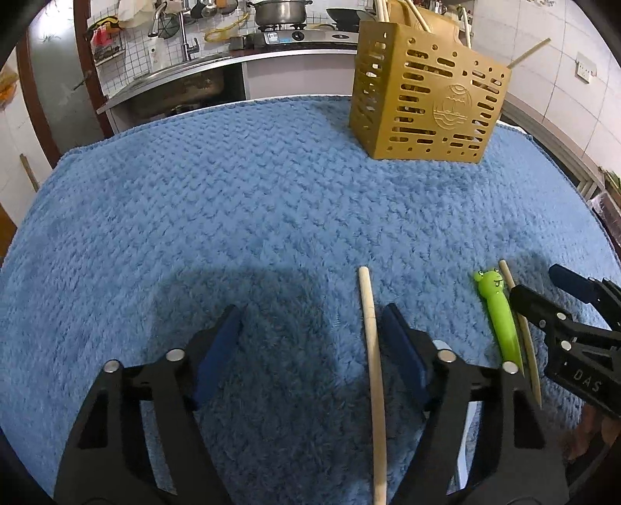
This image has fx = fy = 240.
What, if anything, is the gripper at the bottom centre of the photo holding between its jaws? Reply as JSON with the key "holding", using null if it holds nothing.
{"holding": null}
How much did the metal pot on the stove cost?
The photo can't show what the pot cost.
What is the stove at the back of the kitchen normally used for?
Cooking food
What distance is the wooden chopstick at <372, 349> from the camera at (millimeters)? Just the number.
106
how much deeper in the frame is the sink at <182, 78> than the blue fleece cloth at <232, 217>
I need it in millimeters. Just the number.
515
